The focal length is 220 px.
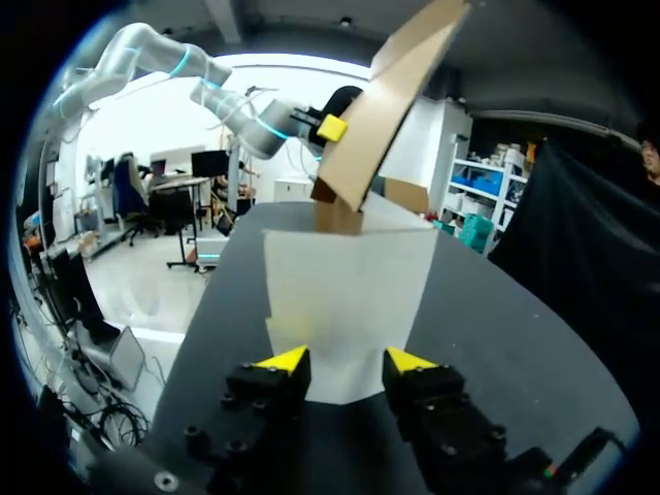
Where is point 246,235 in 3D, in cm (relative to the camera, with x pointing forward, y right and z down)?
(41.6, -20.4, -6.2)

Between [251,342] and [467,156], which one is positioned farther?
[467,156]

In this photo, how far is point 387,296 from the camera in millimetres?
107

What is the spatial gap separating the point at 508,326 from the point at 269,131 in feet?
1.967

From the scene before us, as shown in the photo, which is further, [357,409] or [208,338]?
[208,338]

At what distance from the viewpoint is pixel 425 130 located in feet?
9.987

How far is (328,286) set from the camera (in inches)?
3.82

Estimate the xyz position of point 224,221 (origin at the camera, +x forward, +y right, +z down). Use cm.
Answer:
(153.3, -97.8, -35.8)

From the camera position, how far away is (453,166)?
3.087 m

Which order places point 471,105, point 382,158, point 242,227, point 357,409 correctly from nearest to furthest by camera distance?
point 382,158 < point 357,409 < point 242,227 < point 471,105

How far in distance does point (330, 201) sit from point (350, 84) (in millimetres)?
3279

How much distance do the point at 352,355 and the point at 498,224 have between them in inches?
120.06

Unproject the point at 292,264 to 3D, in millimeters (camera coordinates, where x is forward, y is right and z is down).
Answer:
(89, -22, 0)

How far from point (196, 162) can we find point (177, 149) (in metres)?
1.599

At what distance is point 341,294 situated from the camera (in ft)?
0.329

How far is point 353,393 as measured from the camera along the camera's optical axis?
142mm

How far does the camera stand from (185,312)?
109.9cm

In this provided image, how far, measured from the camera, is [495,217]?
91.38 inches

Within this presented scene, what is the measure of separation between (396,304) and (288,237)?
66mm

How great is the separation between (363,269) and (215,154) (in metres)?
2.129

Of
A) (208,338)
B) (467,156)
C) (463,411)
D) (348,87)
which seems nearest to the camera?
(463,411)

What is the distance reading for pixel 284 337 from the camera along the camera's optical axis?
0.364 feet
